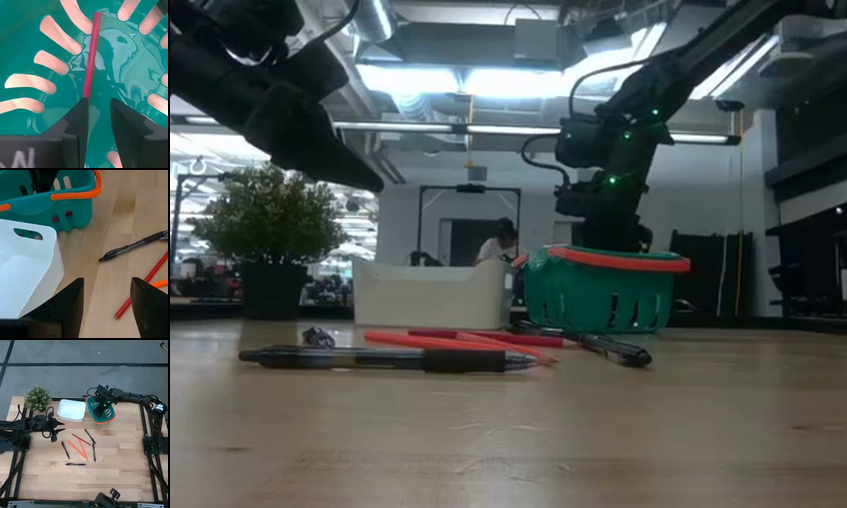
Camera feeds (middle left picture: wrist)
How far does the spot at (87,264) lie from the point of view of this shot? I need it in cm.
Its depth is about 30.6cm.

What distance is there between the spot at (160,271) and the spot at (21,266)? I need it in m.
~0.237m

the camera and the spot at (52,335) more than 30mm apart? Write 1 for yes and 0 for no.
1

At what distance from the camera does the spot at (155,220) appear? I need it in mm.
Maybe 354mm.

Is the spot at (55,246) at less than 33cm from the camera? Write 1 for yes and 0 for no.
1

